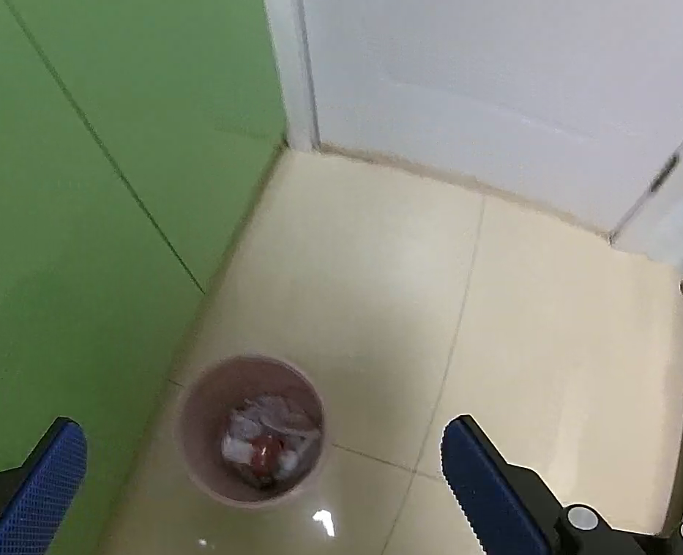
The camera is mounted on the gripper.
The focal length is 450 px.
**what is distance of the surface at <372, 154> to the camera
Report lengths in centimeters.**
Roughly 97.1 cm from the viewpoint.

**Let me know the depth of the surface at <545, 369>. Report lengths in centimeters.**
Estimated at 79.0 cm.

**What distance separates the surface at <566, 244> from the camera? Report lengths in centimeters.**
90.3 cm or so.

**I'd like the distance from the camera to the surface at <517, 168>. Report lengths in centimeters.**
The depth is 85.1 cm.

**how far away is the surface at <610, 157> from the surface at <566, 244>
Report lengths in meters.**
Approximately 0.239 m.

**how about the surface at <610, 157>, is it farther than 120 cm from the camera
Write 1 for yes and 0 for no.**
0

